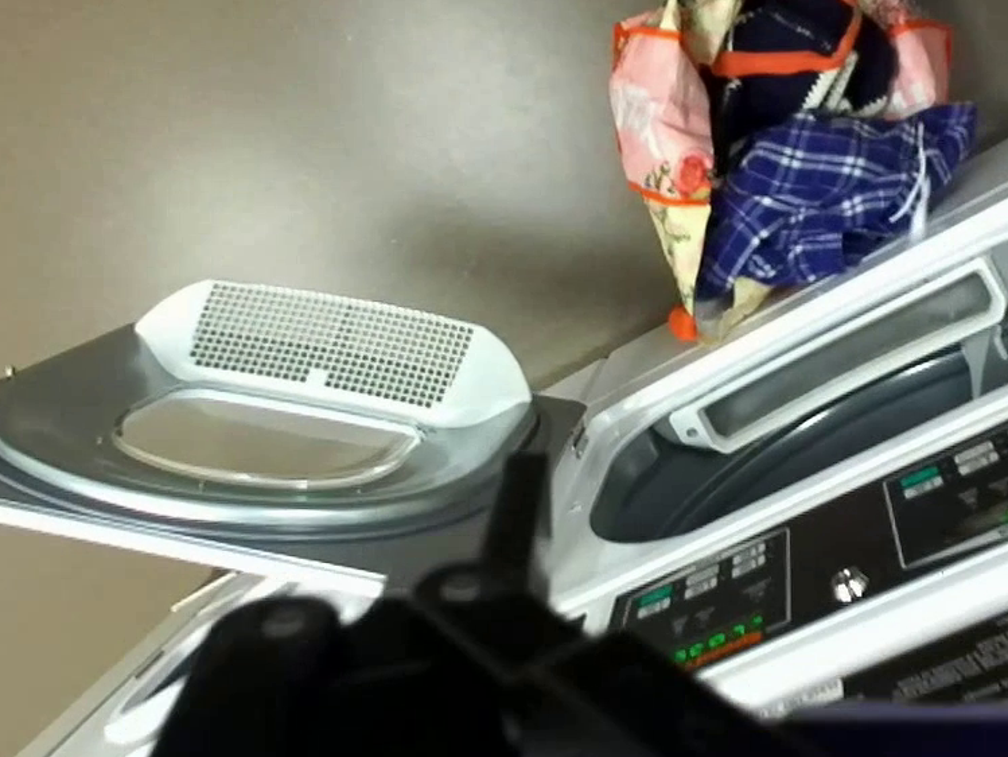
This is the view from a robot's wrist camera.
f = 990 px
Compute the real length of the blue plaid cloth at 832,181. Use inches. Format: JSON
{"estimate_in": 12.0}
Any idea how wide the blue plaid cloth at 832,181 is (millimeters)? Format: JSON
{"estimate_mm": 178}
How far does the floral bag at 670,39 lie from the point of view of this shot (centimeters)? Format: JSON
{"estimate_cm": 114.5}
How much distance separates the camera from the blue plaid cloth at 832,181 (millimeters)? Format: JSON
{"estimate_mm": 1132}
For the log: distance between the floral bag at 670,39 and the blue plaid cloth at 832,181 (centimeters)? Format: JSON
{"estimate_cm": 24.9}
